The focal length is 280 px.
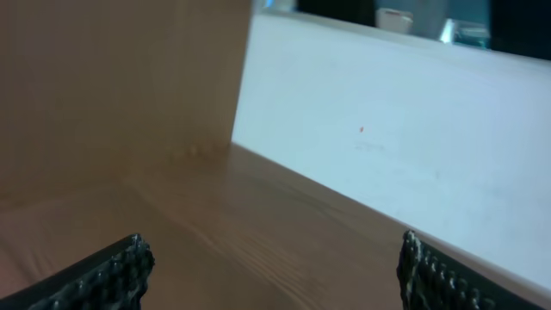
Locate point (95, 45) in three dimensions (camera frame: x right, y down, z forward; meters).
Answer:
(-0.289, -0.175, 0.440)

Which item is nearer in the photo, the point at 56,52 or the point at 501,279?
the point at 56,52

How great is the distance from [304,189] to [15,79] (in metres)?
0.53

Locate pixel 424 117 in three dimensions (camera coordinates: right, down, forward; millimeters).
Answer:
(295, -76, 559)

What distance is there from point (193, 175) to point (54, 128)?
245 millimetres

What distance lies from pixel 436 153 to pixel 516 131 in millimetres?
131

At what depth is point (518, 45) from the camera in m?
0.49

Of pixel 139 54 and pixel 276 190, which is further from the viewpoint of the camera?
pixel 276 190

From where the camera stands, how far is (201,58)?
2.034ft

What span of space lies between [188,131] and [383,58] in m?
0.46

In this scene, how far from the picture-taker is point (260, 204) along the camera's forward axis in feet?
1.80

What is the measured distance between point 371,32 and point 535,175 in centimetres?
40.1

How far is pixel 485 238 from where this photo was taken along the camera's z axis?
549 millimetres

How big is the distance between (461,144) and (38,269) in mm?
686

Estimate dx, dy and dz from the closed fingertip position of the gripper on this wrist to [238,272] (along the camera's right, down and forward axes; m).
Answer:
(-0.052, 0.128, 0.290)

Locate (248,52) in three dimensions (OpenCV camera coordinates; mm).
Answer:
(-75, -270, 728)

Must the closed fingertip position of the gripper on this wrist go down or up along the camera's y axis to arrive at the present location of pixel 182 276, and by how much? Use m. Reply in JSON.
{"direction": "down", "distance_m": 0.122}

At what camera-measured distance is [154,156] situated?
2.007 ft

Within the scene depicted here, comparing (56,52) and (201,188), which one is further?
(201,188)

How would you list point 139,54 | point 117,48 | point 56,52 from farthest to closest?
point 139,54 → point 117,48 → point 56,52

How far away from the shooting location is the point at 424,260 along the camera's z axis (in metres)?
0.09

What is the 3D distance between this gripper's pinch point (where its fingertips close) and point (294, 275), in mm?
340

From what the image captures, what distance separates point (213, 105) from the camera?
2.292 ft

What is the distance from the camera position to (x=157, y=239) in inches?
15.87

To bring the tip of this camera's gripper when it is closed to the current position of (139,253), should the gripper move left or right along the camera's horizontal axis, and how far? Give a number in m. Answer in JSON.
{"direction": "left", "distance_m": 0.045}

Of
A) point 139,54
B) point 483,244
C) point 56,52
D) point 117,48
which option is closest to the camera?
point 56,52

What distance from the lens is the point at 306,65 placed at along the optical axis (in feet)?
2.16
